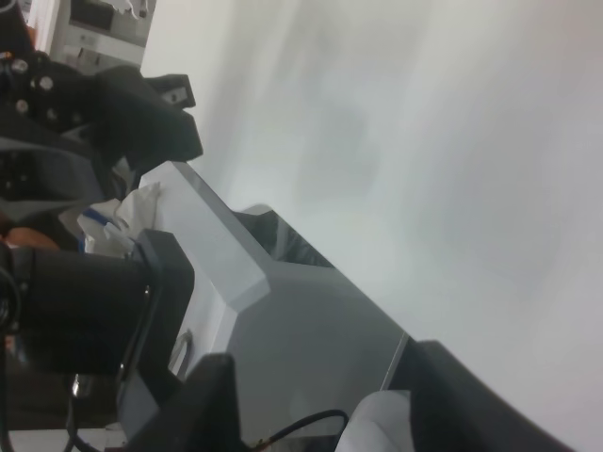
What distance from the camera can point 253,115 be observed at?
0.385 meters

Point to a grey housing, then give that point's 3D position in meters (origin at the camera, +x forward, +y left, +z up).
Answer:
[283, 321], at (0.931, 0.027, -0.151)

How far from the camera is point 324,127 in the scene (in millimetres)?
305

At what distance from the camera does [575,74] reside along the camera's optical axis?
7.29 inches

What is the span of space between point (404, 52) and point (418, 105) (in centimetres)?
3.0

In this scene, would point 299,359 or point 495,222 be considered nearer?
point 495,222

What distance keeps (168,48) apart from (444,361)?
56.9 cm

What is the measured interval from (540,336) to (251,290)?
734 millimetres

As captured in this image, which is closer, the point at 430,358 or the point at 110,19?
the point at 430,358

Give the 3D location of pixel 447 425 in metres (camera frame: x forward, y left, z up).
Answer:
(0.092, -0.024, -0.031)

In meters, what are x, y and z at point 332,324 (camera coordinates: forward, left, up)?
(0.979, -0.056, -0.163)

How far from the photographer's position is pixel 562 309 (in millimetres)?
179

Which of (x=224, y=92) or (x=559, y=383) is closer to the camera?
(x=559, y=383)

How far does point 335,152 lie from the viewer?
29.3 centimetres

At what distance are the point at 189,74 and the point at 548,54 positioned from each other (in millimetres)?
389

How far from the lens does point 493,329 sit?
0.197 metres

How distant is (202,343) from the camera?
0.943 metres

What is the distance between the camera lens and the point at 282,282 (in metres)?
0.907
